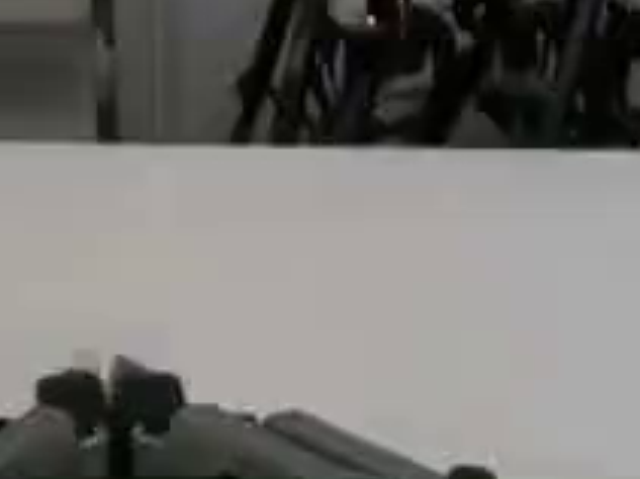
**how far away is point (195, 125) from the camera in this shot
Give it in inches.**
The depth is 57.1 inches.

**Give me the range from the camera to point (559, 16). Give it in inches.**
41.4 inches or so.

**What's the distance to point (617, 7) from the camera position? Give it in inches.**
Point (617, 7) sits about 43.1 inches away.

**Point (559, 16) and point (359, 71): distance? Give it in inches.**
roughly 8.6 inches

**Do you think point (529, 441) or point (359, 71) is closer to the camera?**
Point (529, 441) is the nearer one.

